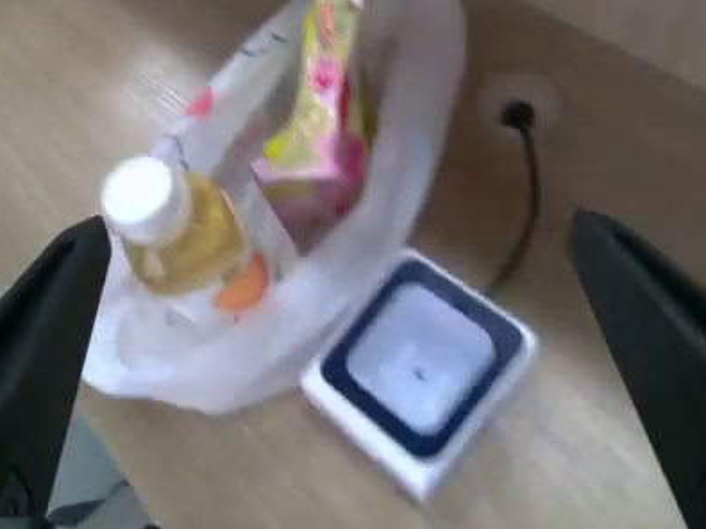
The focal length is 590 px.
Camera-wise, the spot at (638,140) or the spot at (671,519), which is closer? Answer in a sentence.
The spot at (671,519) is in front.
Quick one: depth of the spot at (385,440)? Tell me briefly.
32.0 cm.
How far from the camera would you say the spot at (394,369) is? Tell me briefly.
Maybe 33.8 cm.
How far does the camera sit from the spot at (538,217)? Answer in a sentence.
It's roughly 41.4 cm from the lens.
Tell me which of the spot at (428,295) and the spot at (610,197) sits nearer to the lens. Answer in a sentence.
It looks like the spot at (428,295) is nearer.
Give the 3D distance separating the spot at (610,197) and the spot at (428,295). Tell me briefly.
Around 15.6 cm.
In the actual world, the spot at (638,140) is how far from the spot at (394,369)? Tell me briefly.
About 24.4 cm.
